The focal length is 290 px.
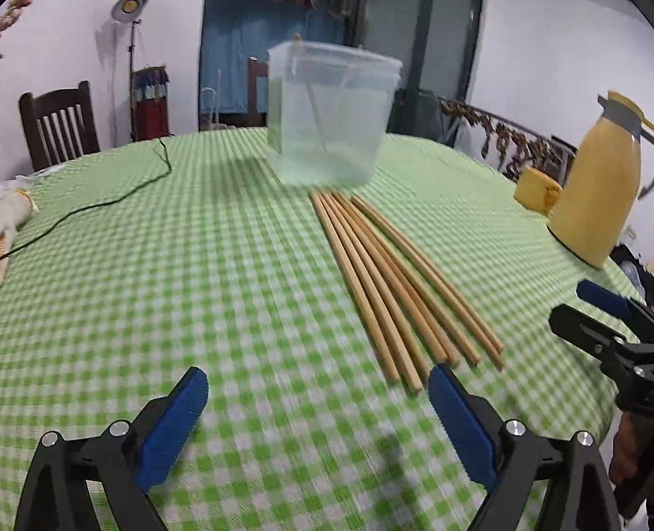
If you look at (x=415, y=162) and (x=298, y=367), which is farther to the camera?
(x=415, y=162)

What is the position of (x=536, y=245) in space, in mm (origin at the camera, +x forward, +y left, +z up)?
(331, -302, 36)

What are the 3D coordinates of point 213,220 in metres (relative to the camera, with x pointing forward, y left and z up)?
(0.253, 0.106, 0.044)

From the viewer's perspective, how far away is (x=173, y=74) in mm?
1293

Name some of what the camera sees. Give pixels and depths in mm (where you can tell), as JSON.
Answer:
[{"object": "black cable", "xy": [103, 204]}, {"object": "yellow cup", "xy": [536, 193], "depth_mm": 453}, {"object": "yellow thermos jug", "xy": [598, 191]}, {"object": "green checked tablecloth", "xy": [180, 279], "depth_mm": 184}, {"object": "clear plastic tub", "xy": [331, 117]}]

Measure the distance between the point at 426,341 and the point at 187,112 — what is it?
1993 millimetres

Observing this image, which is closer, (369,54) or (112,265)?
(112,265)

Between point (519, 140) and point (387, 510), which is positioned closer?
point (387, 510)

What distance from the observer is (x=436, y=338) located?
170 mm

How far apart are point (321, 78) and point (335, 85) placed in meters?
0.018

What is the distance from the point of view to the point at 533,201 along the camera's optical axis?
0.461 metres

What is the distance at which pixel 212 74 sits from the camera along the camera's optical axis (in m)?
2.352

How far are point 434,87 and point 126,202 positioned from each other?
8.940ft

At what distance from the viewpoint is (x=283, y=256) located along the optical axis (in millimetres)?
220

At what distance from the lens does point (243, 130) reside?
60.6 cm

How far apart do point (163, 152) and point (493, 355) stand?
22.47 inches

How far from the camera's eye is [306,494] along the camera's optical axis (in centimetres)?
9.0

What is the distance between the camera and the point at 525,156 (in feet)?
5.006
